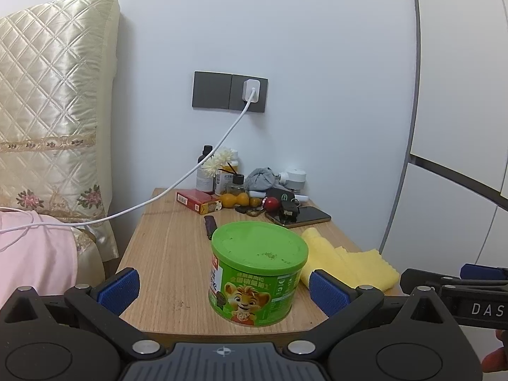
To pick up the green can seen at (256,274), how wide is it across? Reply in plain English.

The physical width of the green can seen at (256,274) comes out to 89 mm.

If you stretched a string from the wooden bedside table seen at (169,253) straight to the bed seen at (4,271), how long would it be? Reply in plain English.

The estimated distance from the bed seen at (4,271) to the wooden bedside table seen at (169,253) is 266 mm.

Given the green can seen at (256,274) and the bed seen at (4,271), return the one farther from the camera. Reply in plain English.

Between the green can seen at (256,274) and the bed seen at (4,271), the more distant from the lens is the bed.

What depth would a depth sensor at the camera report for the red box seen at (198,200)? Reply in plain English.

Along the camera's viewing axis, the red box seen at (198,200) is 521 mm out.

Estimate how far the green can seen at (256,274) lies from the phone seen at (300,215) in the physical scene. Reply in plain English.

A straight line from the phone seen at (300,215) to the green can seen at (256,274) would be 329 mm long.

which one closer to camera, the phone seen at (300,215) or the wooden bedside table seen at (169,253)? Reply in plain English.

Depth-wise, of the phone seen at (300,215) and the wooden bedside table seen at (169,253), the nearer is the wooden bedside table.

